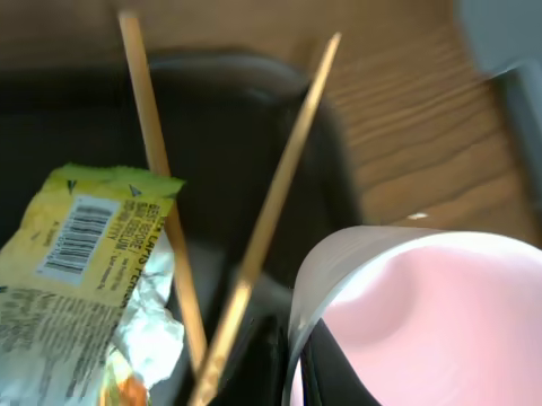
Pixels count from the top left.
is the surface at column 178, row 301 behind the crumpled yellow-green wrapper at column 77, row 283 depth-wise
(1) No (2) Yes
(2)
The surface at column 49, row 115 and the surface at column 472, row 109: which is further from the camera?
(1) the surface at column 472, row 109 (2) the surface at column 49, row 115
(1)
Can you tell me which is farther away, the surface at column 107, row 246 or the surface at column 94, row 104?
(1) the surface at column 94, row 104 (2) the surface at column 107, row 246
(1)
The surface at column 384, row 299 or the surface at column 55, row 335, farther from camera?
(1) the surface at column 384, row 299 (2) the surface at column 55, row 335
(1)
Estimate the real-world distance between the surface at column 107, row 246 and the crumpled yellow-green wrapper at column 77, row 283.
0.015 m.
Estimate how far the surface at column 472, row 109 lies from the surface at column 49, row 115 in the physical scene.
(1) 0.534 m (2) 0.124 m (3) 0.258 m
(3)
